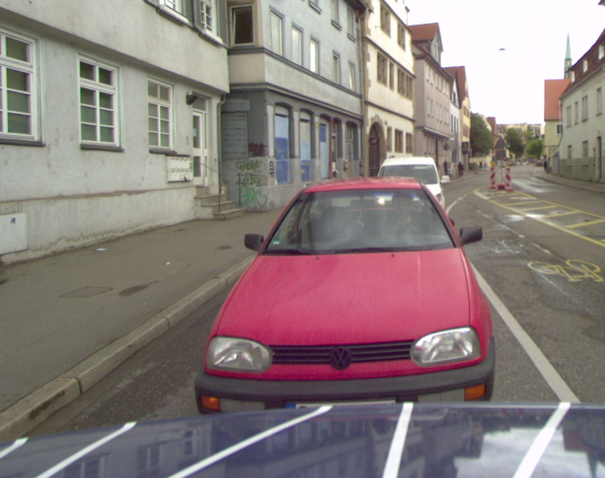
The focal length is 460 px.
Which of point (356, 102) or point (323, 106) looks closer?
point (323, 106)

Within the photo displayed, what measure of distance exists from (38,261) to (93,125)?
8.91 feet

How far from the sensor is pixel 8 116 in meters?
7.83

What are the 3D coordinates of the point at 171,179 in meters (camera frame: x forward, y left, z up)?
(11.80, 2.92, 1.46)

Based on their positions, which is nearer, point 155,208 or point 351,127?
point 155,208

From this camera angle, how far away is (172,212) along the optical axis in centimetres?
1192

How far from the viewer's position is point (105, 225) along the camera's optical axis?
9.68 m

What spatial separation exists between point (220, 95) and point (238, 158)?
6.89 ft

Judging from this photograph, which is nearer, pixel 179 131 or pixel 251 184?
pixel 179 131

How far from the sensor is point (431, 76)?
36160 millimetres

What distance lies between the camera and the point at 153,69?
10502 millimetres

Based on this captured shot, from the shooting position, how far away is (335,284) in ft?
10.2

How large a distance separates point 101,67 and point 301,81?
8465 millimetres

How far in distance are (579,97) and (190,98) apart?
30561 millimetres

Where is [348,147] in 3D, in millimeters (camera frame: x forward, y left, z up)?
(22301, -2318, 4413)

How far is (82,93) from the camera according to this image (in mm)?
9116

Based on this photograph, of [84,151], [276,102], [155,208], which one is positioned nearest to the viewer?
[84,151]

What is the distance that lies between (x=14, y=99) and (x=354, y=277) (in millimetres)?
7124

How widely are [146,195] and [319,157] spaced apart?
8.59 metres

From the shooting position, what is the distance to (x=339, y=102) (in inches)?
793

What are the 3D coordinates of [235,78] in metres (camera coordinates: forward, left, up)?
(14.53, 1.94, 4.95)

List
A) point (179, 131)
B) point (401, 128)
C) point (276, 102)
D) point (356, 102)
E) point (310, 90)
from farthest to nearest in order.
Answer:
point (401, 128)
point (356, 102)
point (310, 90)
point (276, 102)
point (179, 131)

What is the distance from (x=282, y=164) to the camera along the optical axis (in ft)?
52.1
